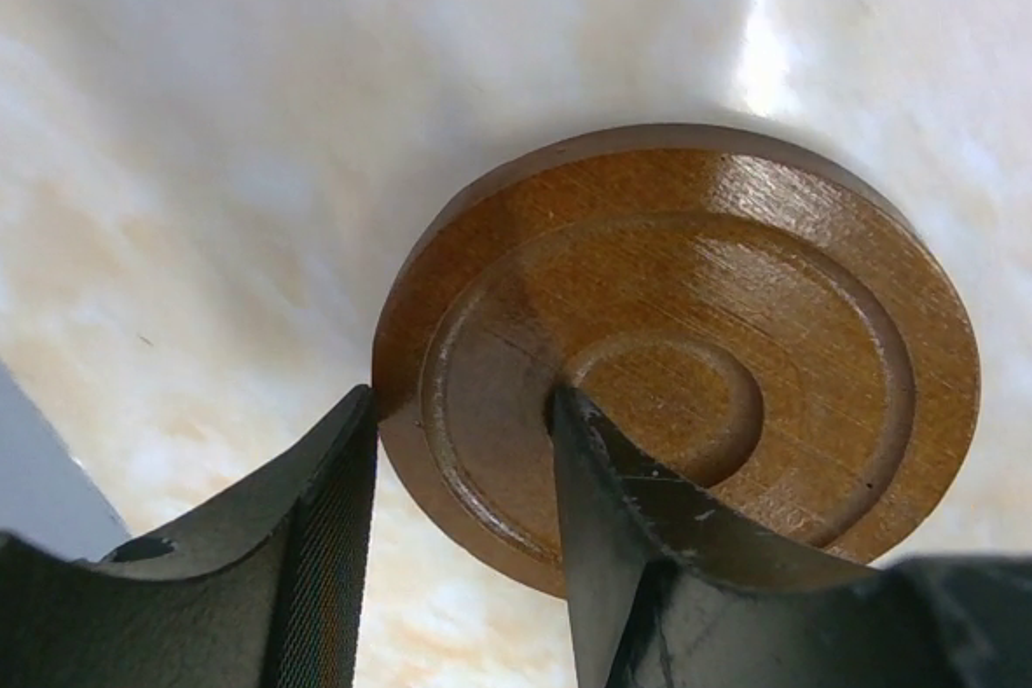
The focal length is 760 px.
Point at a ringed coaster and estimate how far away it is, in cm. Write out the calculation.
Pixel: (667, 266)
Edge pixels: (373, 385), (967, 320)
Size in pixels = sqrt((967 - 373)^2 + (385 - 320)^2) = 598 px
True size: about 10.6 cm
Depth = focal length * true size / size in pixels = 760 * 10.6 / 598 = 13.5 cm
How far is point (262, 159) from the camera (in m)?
0.140
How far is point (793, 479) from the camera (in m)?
0.146
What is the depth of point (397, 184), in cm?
13.8
